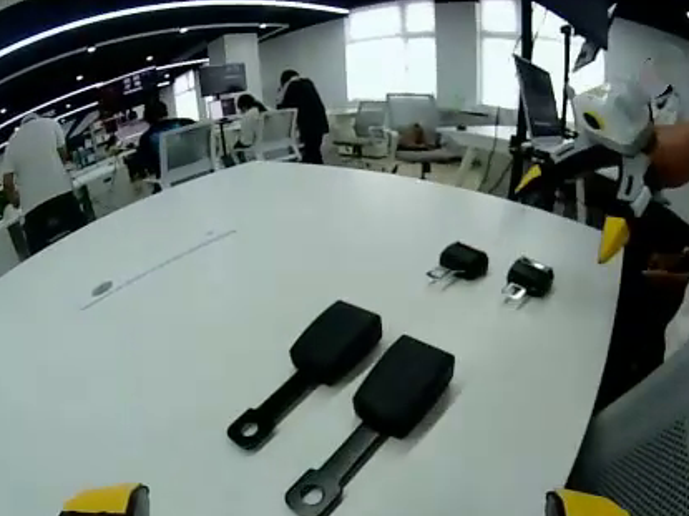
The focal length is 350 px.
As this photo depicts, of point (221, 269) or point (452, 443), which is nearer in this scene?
point (452, 443)

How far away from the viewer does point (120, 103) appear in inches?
187.53

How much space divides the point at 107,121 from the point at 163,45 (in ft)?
5.256

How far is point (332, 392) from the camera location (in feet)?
0.859

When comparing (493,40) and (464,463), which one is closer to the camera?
(464,463)

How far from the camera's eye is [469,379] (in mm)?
264

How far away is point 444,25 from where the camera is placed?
3.632 m

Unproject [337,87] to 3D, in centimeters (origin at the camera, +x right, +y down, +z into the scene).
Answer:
(-9.7, -267.5, 499.7)

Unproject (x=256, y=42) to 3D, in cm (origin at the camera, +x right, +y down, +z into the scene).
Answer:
(-148.2, -385.1, 518.0)

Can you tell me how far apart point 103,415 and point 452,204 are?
615 millimetres

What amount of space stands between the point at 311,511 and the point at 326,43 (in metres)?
5.897

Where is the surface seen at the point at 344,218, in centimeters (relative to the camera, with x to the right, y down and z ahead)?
(0.0, -6.6, 58.1)

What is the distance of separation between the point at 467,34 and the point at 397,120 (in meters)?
1.894

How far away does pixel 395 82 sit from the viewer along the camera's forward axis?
4.428 m

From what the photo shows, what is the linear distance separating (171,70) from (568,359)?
23.277ft

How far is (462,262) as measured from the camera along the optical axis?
40.0 centimetres

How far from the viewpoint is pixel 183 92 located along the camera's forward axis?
548.3 centimetres

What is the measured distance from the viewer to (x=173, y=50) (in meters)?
4.944

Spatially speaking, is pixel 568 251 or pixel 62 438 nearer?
pixel 62 438

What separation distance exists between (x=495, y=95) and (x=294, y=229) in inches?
162.41

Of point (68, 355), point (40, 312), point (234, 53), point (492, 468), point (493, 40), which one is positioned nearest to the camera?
point (492, 468)

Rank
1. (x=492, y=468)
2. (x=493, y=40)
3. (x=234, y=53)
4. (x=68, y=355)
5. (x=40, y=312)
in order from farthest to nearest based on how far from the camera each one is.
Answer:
(x=234, y=53), (x=493, y=40), (x=40, y=312), (x=68, y=355), (x=492, y=468)

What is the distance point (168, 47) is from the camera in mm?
4758
